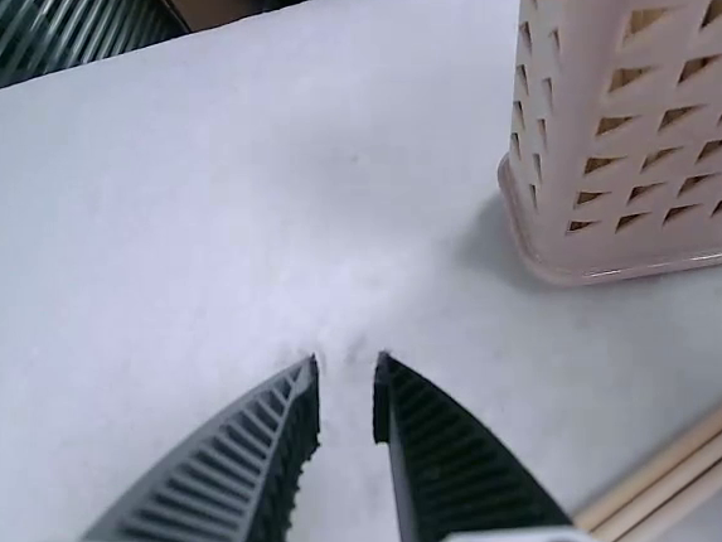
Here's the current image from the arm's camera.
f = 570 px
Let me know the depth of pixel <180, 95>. 393 millimetres
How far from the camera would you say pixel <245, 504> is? 88 millimetres
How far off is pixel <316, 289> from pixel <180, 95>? 207 millimetres
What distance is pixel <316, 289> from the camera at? 271 millimetres
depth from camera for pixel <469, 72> 327 millimetres
